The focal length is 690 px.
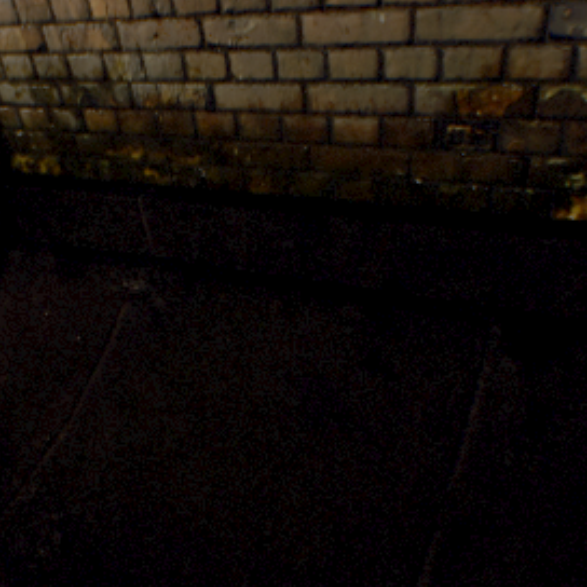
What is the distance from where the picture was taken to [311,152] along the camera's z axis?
2226 mm

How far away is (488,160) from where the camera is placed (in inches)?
79.8

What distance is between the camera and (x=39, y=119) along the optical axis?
2605 millimetres

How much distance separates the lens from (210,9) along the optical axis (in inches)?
82.9

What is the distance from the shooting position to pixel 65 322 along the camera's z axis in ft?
8.27

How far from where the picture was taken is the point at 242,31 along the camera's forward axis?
210cm

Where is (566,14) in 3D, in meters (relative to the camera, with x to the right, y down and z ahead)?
(0.61, -0.62, 1.77)

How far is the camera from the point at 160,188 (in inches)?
99.1

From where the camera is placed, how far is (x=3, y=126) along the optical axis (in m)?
2.70

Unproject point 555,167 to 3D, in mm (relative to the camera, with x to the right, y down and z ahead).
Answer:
(667, -311, 1967)

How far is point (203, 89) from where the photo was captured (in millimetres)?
2257

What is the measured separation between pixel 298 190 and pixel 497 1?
30.4 inches

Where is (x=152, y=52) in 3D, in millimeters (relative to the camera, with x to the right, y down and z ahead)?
(-463, -739, 2258)

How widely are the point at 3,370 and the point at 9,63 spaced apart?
3.63 ft
